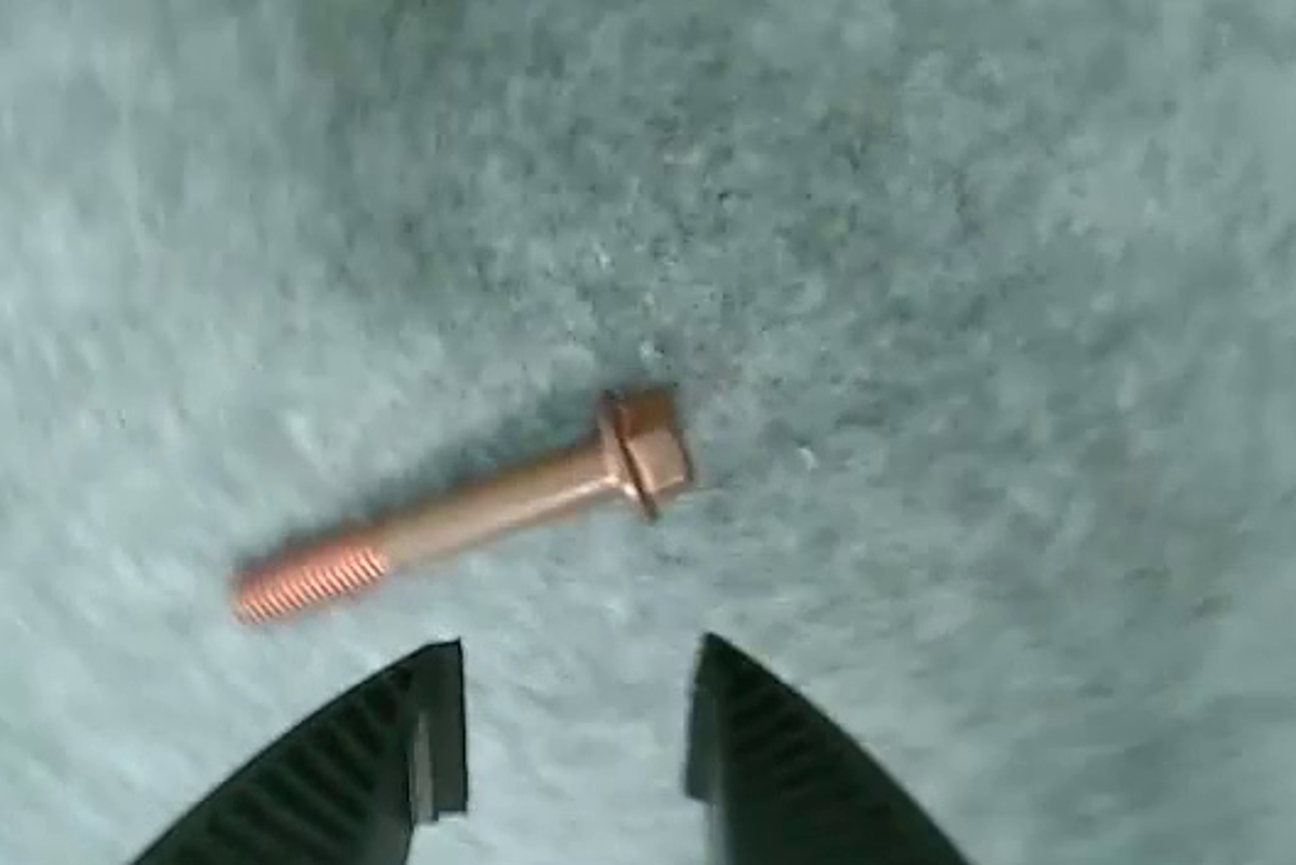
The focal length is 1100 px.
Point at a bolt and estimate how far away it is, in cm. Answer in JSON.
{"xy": [466, 515], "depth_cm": 16.9}
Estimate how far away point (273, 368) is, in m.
0.167
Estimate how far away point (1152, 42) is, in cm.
14.8
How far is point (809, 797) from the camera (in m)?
0.106
